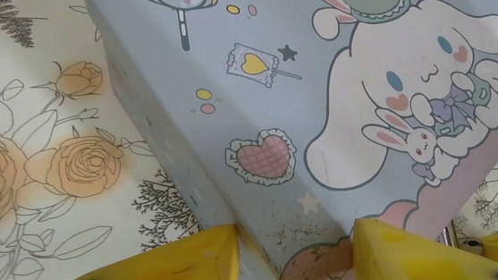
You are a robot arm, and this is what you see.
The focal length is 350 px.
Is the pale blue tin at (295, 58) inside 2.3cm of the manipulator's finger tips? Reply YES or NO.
NO.
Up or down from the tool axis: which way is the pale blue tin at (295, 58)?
Up.
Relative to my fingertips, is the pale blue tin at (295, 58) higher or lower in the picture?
Higher.
